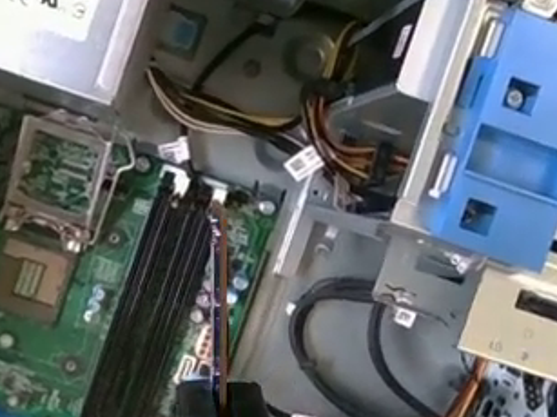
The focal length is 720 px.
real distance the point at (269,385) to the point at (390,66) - 21.7 centimeters.
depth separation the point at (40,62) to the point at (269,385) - 18.0 centimeters.
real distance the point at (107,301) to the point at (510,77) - 23.5 centimeters.
